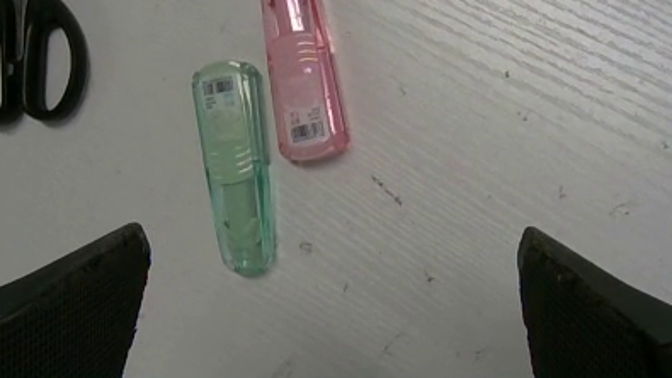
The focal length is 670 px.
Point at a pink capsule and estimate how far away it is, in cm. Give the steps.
Location: (312, 126)
Edge pixels: (268, 60), (331, 48)
Size in pixels = √((331 − 268)² + (60 − 48)²) = 64 px
Real size ≈ 2.5 cm
Depth = focal length × real size ÷ size in pixels = 670 × 2.5 ÷ 64 = 26.2 cm
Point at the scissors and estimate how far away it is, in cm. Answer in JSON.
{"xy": [24, 12], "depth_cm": 29.7}
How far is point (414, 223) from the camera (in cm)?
25.5
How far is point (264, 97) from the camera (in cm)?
27.1
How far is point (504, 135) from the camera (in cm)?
24.7
